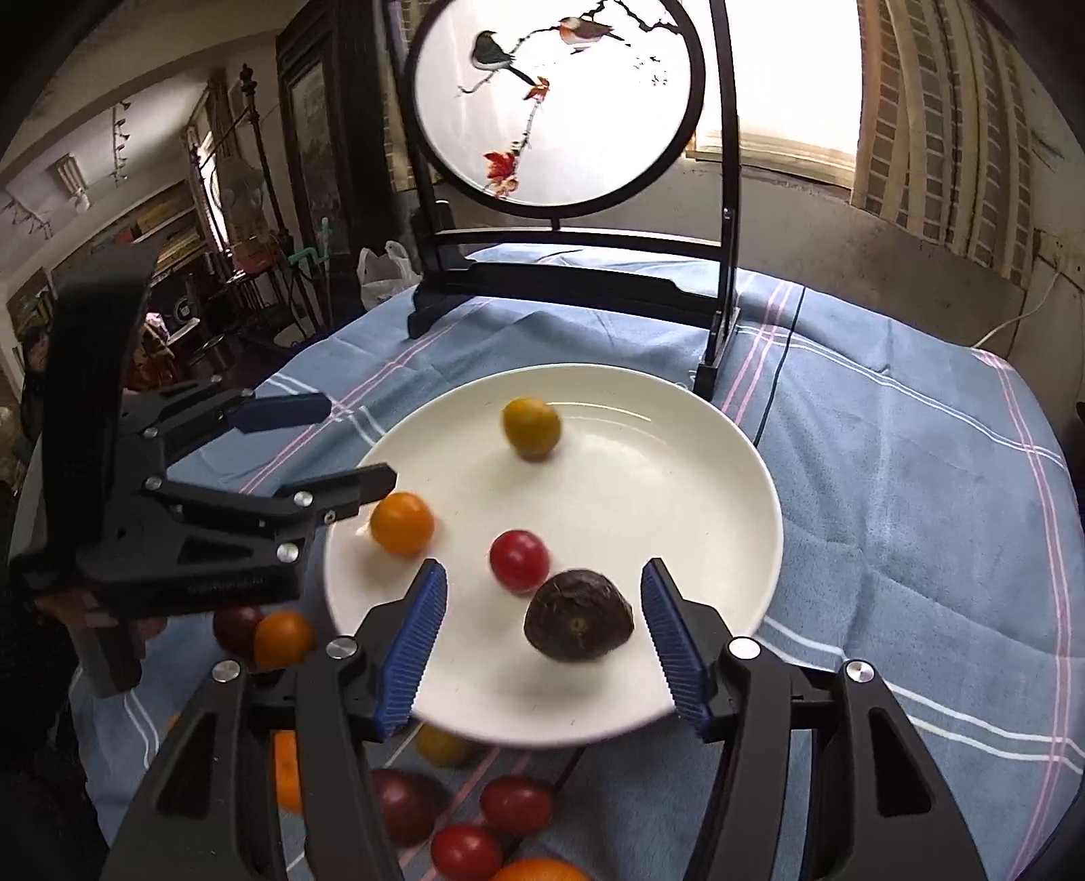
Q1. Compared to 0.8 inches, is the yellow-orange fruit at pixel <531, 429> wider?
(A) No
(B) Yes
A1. B

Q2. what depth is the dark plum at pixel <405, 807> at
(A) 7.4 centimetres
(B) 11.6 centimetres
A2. B

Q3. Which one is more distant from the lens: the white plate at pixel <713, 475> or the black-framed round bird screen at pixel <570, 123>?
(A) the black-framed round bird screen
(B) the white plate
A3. A

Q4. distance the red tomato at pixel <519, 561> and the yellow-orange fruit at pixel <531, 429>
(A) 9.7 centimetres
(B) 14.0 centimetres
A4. A

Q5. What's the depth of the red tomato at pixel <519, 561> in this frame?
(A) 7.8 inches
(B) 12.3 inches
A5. A

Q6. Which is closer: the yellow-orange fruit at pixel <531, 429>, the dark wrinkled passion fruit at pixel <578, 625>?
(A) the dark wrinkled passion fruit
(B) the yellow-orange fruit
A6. A

